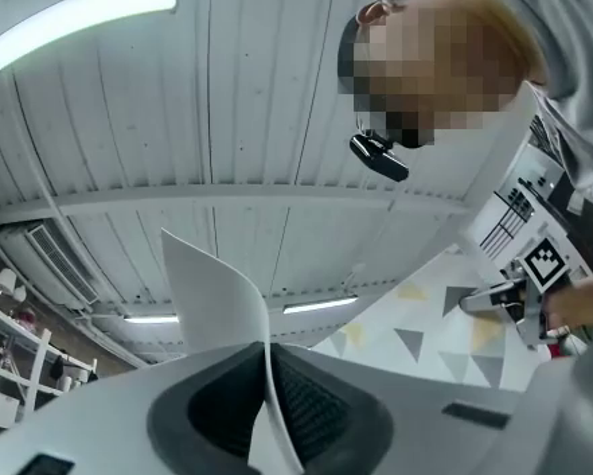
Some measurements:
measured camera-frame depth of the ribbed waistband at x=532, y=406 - Not in view
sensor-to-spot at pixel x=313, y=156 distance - 1.7 m
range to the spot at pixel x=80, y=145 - 1.0 m
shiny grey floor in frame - NO
